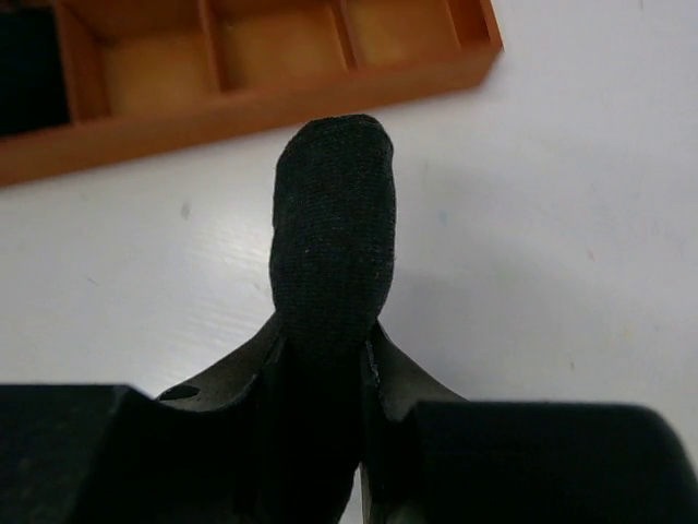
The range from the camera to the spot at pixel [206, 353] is 27.7cm.
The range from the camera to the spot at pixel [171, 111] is 24.6cm.
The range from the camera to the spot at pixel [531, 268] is 28.5cm.
